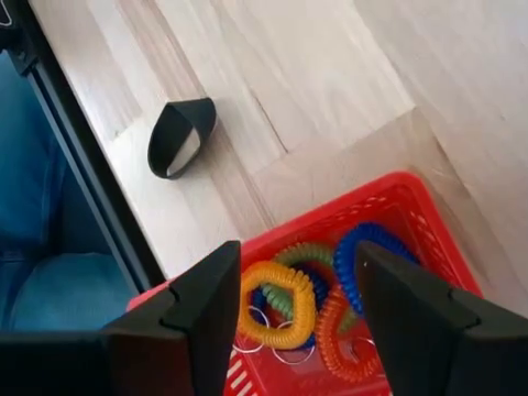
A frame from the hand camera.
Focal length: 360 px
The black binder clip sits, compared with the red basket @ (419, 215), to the left in the photo.
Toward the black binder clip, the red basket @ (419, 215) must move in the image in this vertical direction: up.
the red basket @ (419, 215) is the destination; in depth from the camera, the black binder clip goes closer
